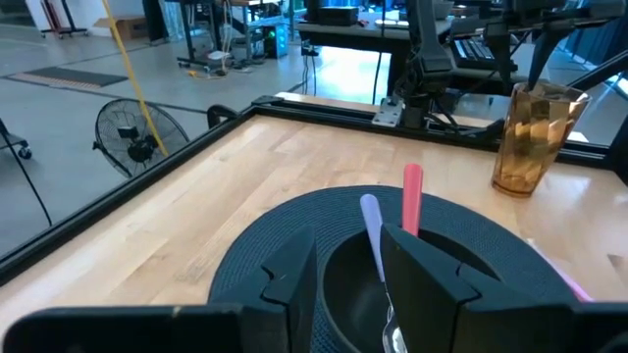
How do I reposition the tool tip sideways and up or down so it's aimed at the bowl @ (354, 300) (inches)?
Answer: 1.0 in to the right, 5.9 in down
What's the distance from the claw tips to the pink handle @ (413, 172) (inches)?
Answer: 8.7 in
